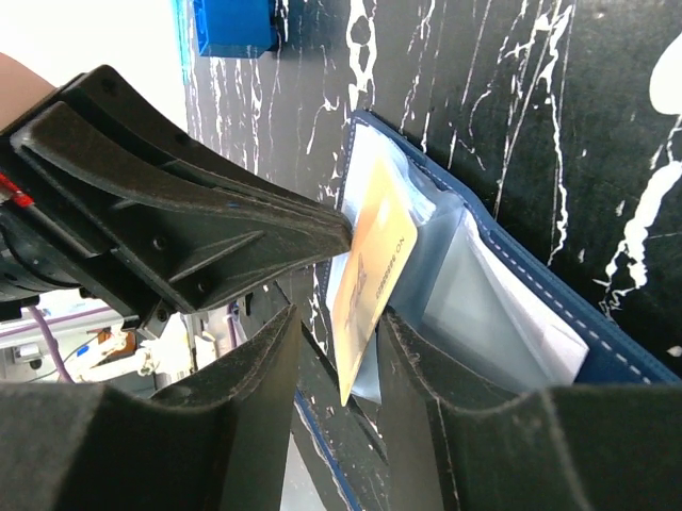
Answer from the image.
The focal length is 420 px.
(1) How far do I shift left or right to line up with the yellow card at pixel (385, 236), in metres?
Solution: Just about 0.016 metres right.
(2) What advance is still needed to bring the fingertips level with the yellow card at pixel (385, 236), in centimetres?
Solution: The yellow card at pixel (385, 236) is 1.5 centimetres ahead.
